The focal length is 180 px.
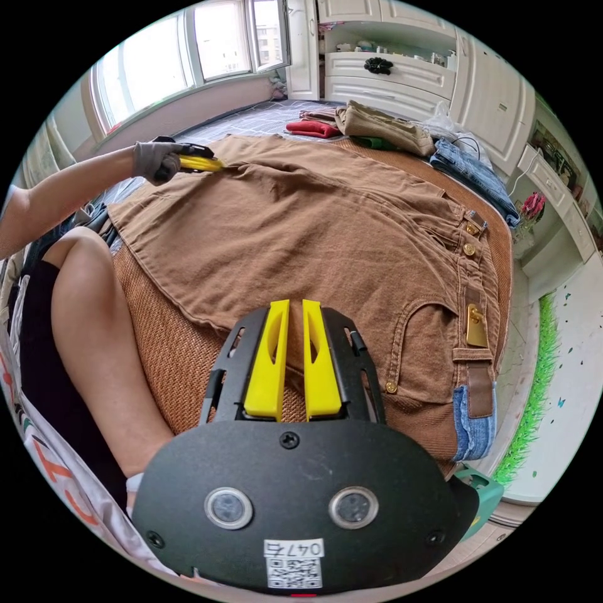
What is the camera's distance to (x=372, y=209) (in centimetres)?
27.2

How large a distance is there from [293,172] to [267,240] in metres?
0.186

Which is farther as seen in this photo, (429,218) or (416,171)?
(416,171)

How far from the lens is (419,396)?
15.8 cm

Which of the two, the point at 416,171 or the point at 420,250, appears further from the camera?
the point at 416,171

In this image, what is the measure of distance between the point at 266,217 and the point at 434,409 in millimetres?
393

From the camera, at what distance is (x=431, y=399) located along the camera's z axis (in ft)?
0.511

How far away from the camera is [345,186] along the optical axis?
0.975ft

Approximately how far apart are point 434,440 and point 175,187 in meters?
0.829

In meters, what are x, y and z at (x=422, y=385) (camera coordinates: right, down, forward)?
(0.139, 0.092, 0.165)

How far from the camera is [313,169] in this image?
408 mm

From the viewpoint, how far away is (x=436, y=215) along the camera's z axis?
0.304 m

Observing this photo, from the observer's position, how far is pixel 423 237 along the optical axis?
0.254 metres

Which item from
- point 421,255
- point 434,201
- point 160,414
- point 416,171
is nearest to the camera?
point 160,414

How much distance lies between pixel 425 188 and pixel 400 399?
0.537 metres

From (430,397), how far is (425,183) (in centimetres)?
56.4

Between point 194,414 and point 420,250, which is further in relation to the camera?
point 420,250

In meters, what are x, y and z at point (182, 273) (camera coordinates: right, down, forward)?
(-0.201, -0.055, 0.252)

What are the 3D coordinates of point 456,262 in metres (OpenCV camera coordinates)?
(0.281, -0.080, 0.243)

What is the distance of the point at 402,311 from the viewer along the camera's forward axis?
20.7cm

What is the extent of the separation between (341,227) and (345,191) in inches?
3.94

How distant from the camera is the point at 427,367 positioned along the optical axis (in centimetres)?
17.4

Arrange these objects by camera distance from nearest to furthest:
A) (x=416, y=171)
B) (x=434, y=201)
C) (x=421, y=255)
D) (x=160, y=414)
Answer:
(x=160, y=414)
(x=421, y=255)
(x=434, y=201)
(x=416, y=171)
